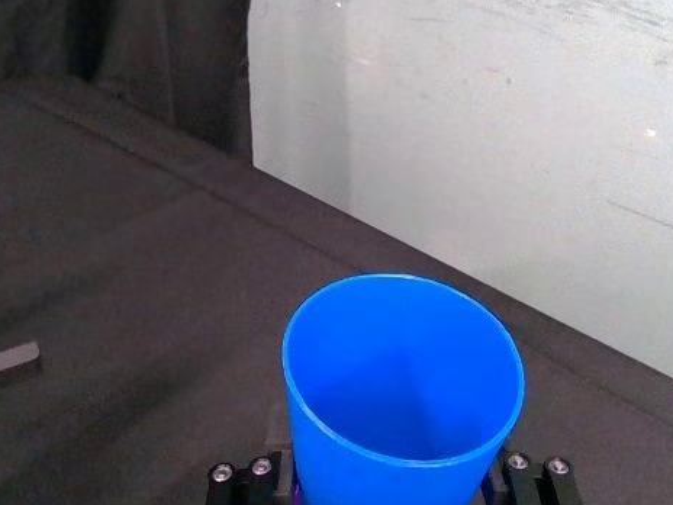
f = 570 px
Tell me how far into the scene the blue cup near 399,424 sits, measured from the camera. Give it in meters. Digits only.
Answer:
0.186
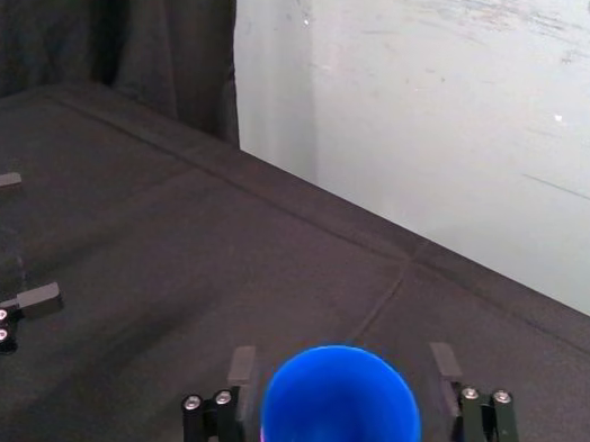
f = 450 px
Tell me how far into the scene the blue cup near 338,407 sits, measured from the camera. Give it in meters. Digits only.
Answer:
0.215
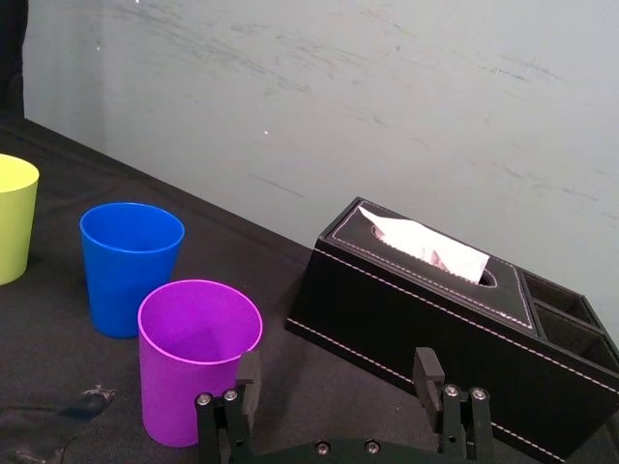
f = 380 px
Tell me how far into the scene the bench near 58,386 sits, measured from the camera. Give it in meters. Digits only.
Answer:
0.227
